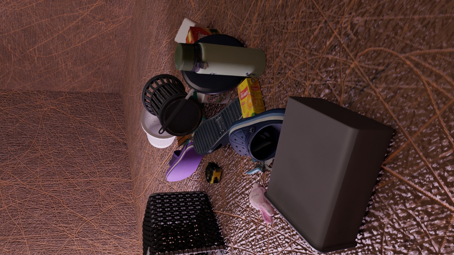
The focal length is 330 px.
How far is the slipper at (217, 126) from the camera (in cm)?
100.3
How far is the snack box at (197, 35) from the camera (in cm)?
104.1
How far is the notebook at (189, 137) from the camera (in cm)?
133.8
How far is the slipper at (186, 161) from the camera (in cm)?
132.0
